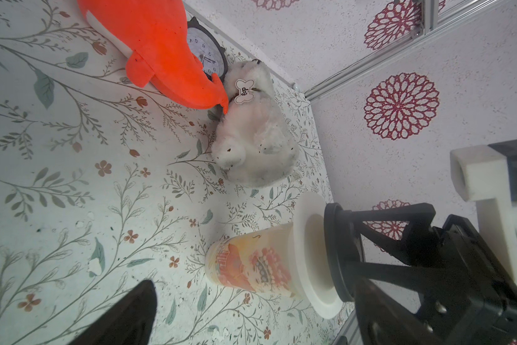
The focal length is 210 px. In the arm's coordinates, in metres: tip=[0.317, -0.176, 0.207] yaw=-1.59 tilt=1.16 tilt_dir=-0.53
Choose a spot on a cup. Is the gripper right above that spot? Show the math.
Cup: pixel (251, 267)
Spot straight below the gripper: (112, 285)
Offset right in the image ≈ 0.112 m
Offset up in the image ≈ 0.017 m
Image right, in the arm's axes = (cos(yaw), sin(yaw)) = (cos(-1.59), sin(-1.59)) = (-0.019, -1.000)
Image up, in the arm's axes = (-sin(yaw), cos(yaw)) = (1.000, -0.019)
Move = offset right × image right + offset up × image up = 0.112 × (-0.019, -1.000) + 0.017 × (1.000, -0.019) = (0.015, -0.112) m
New position = tip + move = (0.317, -0.176) + (0.015, -0.112) = (0.332, -0.288) m
Distance to move = √(0.015² + (-0.112)²) = 0.113 m
Lined up (within 0.02 m)? 0.113 ≥ 0.02, so no
